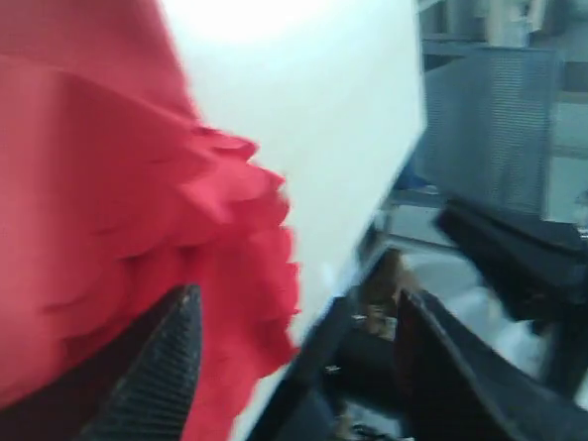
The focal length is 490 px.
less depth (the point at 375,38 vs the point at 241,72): the point at 241,72
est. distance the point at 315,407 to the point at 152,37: 0.40 m
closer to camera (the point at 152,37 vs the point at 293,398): the point at 152,37
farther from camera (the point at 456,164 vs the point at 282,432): the point at 456,164
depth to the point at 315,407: 0.51 m
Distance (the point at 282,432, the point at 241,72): 0.32 m
